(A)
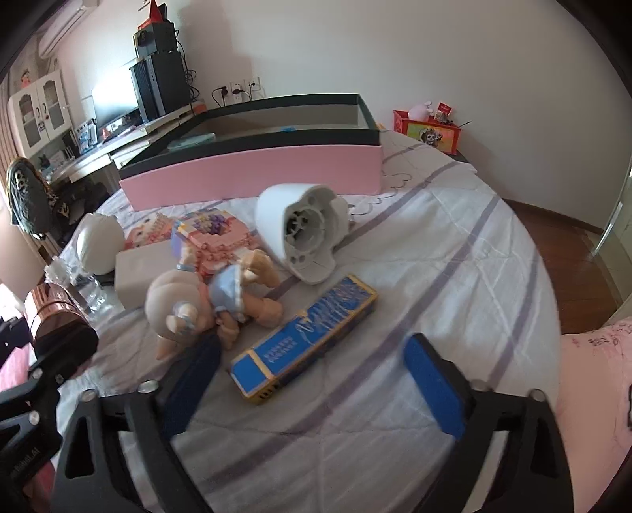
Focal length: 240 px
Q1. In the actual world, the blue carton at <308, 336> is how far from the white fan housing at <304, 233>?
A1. The direct distance between the blue carton at <308, 336> and the white fan housing at <304, 233> works out to 0.062 m.

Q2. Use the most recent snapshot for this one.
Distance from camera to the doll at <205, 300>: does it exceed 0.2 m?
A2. No.

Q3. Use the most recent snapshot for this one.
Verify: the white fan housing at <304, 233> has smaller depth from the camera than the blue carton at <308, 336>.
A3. No.

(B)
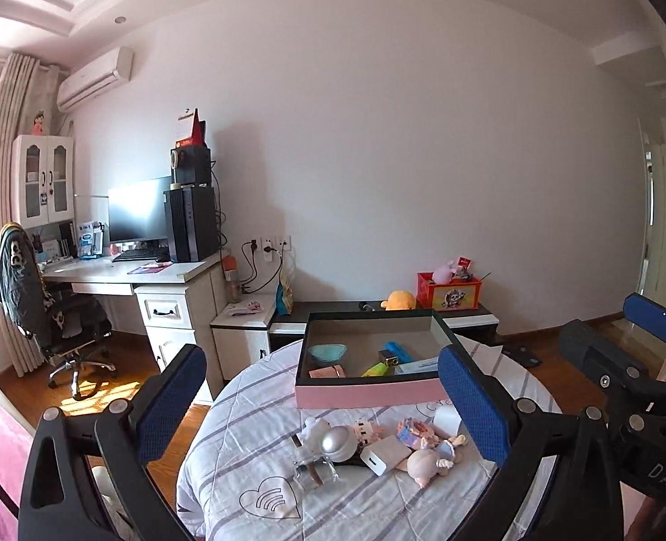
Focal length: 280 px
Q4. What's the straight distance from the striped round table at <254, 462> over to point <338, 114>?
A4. The 3D distance between the striped round table at <254, 462> and point <338, 114> comes to 1.583 m.

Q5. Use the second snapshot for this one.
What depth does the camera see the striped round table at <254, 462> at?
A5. The depth of the striped round table at <254, 462> is 0.279 m.

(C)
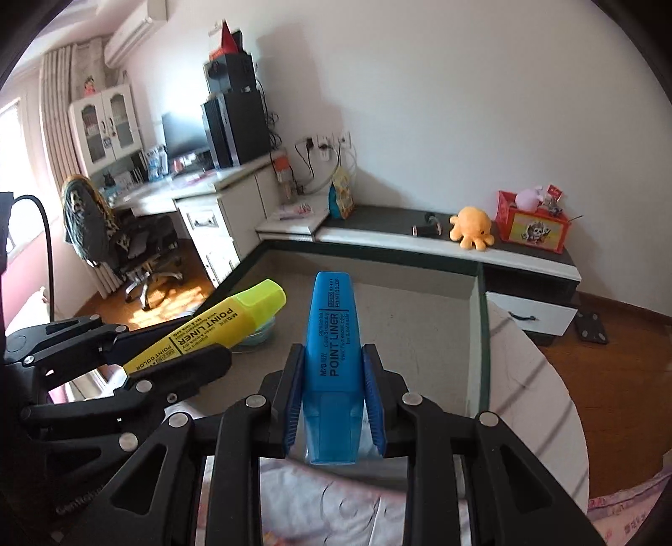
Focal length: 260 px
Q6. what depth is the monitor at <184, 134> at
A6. Along the camera's viewing axis, the monitor at <184, 134> is 1.189 m out.

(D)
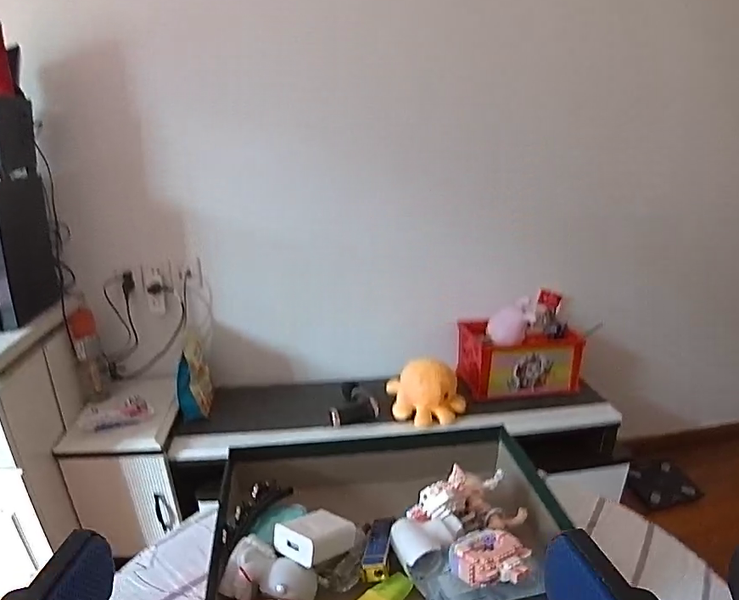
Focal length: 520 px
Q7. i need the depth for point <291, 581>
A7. The distance from the camera to point <291, 581> is 0.325 m.

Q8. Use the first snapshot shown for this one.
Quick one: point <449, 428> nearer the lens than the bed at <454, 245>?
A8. Yes.

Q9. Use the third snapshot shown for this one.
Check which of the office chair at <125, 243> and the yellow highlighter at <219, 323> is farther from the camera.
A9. From the camera's viewpoint, the farther of the office chair at <125, 243> and the yellow highlighter at <219, 323> is the office chair.

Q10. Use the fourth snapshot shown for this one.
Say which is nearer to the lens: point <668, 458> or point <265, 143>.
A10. Depth-wise, of point <668, 458> and point <265, 143>, the nearer is point <265, 143>.

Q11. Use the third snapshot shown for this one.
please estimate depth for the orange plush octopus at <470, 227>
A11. The orange plush octopus at <470, 227> lies at roughly 0.876 m from the camera.

